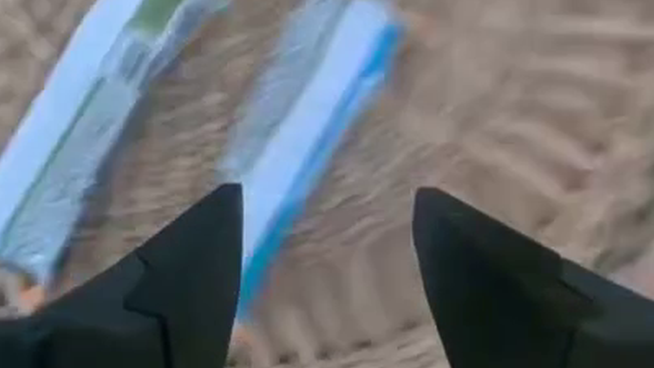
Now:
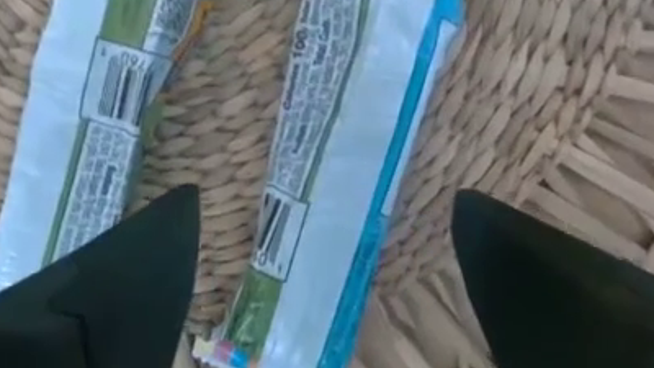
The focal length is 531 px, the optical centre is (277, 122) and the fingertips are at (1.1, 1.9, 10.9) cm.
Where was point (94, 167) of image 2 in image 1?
[96, 115]
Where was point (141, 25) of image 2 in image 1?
[160, 24]
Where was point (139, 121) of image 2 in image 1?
[141, 89]
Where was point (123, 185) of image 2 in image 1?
[114, 133]
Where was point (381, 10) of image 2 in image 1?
[328, 57]
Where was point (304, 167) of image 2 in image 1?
[250, 156]
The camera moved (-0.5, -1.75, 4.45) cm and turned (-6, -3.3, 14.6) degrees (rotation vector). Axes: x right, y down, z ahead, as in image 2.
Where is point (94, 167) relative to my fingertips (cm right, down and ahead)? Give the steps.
Same point in image 1: (96, 115)
Lens distortion: small
With the camera's turn undone = (96, 115) rotated by (6, 3.3, -14.6) degrees = (126, 102)
Parallax in y = 102 - 167 = -65 px
Pixels from centre = 102 - 122 = -20 px
Depth = (focal length · move down - pixels from centre · move ahead) / parallax = (531 · (-1.75) - (-20) · 4.45) / (-65) = (-929.25 - (-89)) / (-65) = -840.25 / (-65) = 12.9 cm
Right of the camera = (x - centre x) · depth / focal length = (94 - 277) · 12.9 / 531 = -4.4 cm
Down from the camera = (y - centre y) · depth / focal length = (167 - 122) · 12.9 / 531 = 1.1 cm
From the fingertips = (right, down, depth) - fingertips = (-4.4, 1.1, 12.9) - (1.1, 1.9, 10.9) = (-5.5, -0.8, 2.0) cm
Would the fingertips close on that exact spot? no
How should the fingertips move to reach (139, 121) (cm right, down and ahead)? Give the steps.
Same point in image 1: (141, 89)
Lens distortion: small
With the camera's turn undone = (141, 89) rotated by (6, 3.3, -14.6) degrees = (161, 66)
Parallax in y = 66 - 121 = -55 px
Pixels from centre = 66 - 122 = -56 px
Depth = (focal length · move down - pixels from centre · move ahead) / parallax = (531 · (-1.75) - (-56) · 4.45) / (-55) = (-929.25 - (-249.2)) / (-55) = -680.05 / (-55) = 12.4 cm
Right of the camera = (x - centre x) · depth / focal length = (139 - 277) · 12.4 / 531 = -3.2 cm
Down from the camera = (y - centre y) · depth / focal length = (121 - 122) · 12.4 / 531 = 0.0 cm
From the fingertips = (right, down, depth) - fingertips = (-3.2, 0.0, 12.4) - (1.1, 1.9, 10.9) = (-4.3, -1.9, 1.5) cm
Would the fingertips close on that exact spot? no
